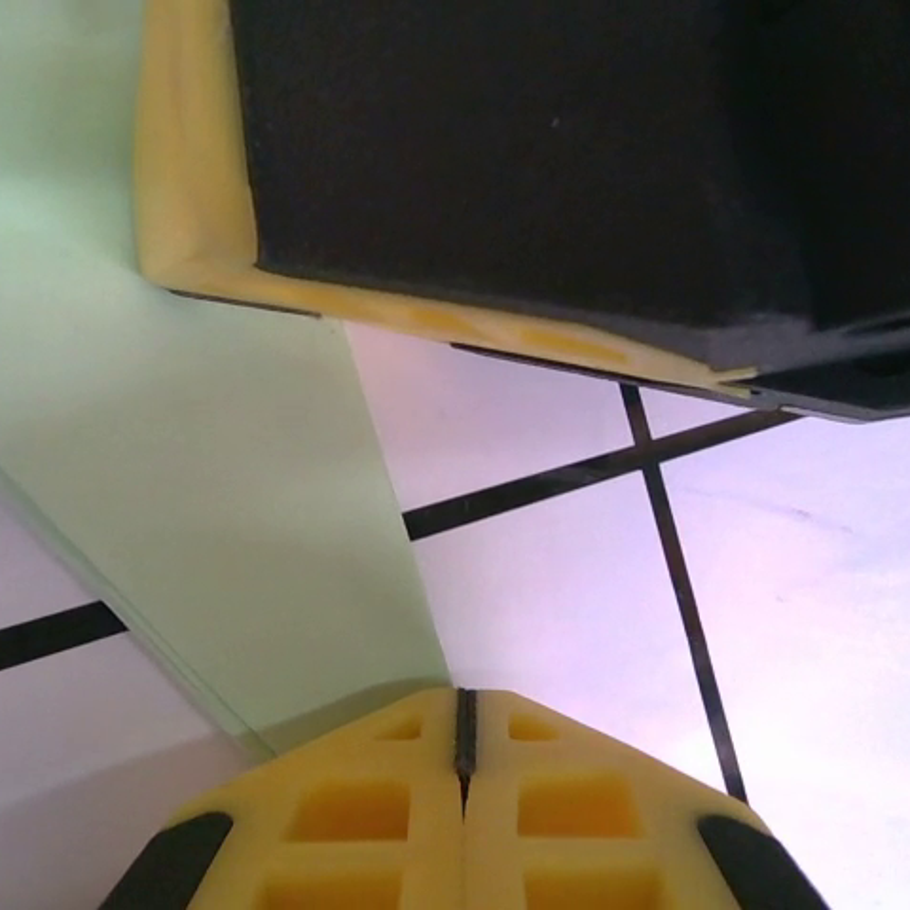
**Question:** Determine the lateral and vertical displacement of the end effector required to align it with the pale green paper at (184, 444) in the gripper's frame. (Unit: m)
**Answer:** 0.032 meters to the left, then 0.036 meters up.

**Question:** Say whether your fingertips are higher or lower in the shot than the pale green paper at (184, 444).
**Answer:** Lower.

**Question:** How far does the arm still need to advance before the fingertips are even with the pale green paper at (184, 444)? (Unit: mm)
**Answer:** Approximately 9 millimeters.

